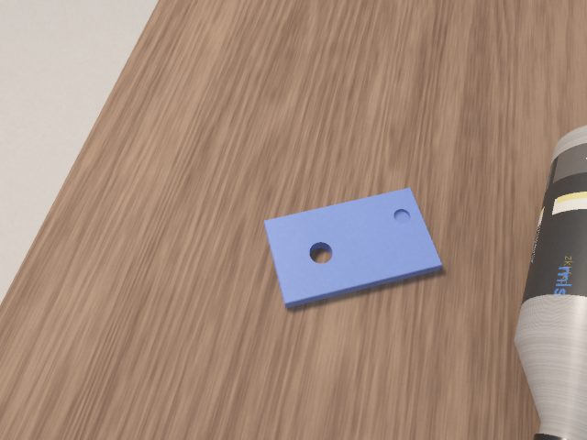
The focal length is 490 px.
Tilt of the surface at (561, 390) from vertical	42 degrees
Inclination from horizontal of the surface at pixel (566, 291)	43 degrees
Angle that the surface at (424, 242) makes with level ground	0 degrees
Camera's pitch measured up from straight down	27 degrees
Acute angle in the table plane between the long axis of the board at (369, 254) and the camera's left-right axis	14 degrees
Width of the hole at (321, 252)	1.5 centimeters
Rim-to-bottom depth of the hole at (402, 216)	0.3 centimeters
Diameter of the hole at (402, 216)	1.1 centimeters
